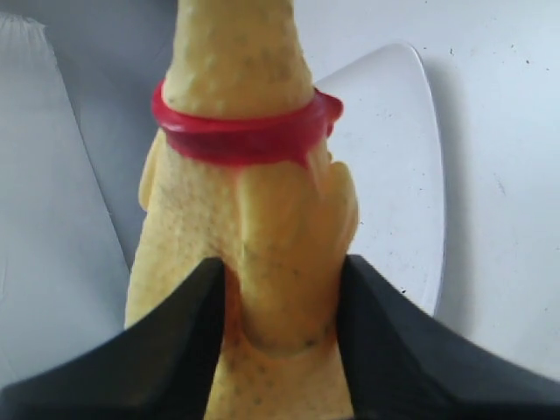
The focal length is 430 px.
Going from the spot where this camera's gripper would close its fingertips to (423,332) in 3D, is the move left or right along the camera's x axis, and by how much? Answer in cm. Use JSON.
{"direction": "right", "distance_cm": 2.4}

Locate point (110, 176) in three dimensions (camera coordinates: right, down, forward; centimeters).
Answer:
(-30.4, -2.6, 78.3)

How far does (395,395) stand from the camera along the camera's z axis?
7.2 cm

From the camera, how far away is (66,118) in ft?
2.435

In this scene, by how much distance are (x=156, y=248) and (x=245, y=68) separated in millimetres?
56

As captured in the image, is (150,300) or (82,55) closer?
(150,300)

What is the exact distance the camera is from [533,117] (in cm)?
25.2

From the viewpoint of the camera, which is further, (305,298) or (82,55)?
(82,55)

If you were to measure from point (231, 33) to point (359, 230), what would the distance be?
27.7cm

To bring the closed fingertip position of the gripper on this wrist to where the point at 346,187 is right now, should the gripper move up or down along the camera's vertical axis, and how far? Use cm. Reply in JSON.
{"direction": "up", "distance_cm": 3.3}

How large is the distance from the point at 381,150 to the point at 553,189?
126 millimetres

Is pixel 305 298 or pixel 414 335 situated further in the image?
pixel 305 298

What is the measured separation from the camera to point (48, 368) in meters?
0.693

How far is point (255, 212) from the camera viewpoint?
100 mm

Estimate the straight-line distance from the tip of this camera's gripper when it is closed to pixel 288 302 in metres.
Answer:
0.015

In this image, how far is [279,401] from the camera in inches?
4.43

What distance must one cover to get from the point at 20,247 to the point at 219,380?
0.696 metres

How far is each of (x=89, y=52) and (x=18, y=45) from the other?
114 millimetres

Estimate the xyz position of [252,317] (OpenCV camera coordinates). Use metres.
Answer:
(-0.006, 0.031, 0.106)

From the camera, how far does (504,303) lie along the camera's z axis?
25.4cm

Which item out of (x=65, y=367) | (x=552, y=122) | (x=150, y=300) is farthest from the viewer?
(x=552, y=122)

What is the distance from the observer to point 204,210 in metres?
0.108

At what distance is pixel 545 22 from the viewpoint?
0.252 metres

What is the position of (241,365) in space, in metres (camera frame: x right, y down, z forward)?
(-0.010, 0.045, 0.112)

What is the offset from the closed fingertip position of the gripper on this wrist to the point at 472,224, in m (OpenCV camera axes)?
(0.121, -0.010, 0.155)

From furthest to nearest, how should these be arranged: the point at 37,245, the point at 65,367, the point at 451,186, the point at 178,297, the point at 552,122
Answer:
the point at 37,245
the point at 451,186
the point at 552,122
the point at 178,297
the point at 65,367
